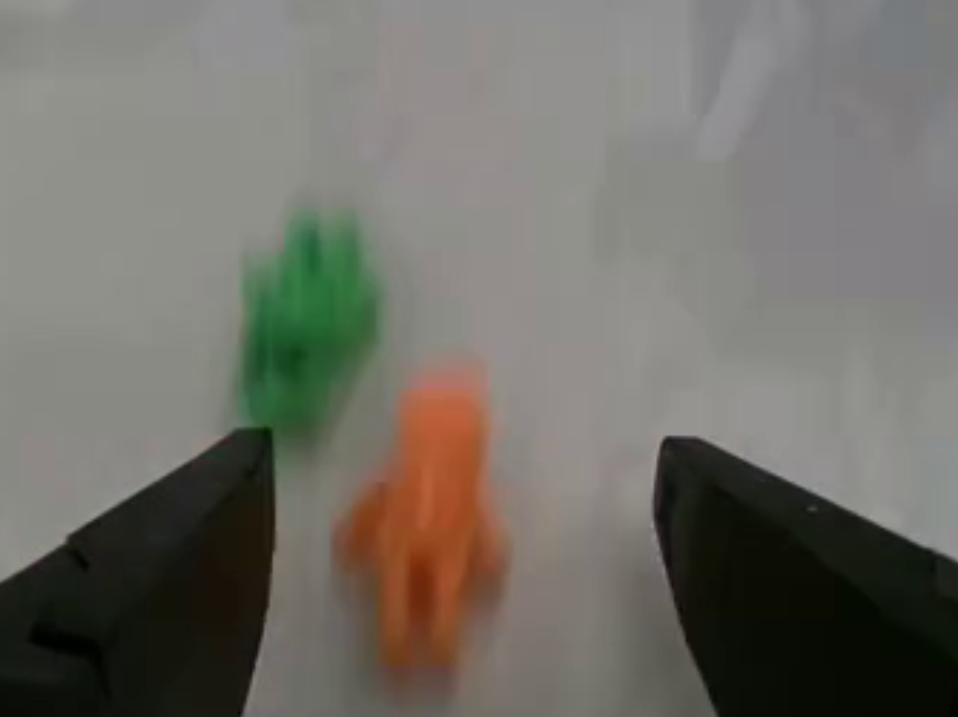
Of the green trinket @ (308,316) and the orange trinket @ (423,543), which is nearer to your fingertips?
the orange trinket
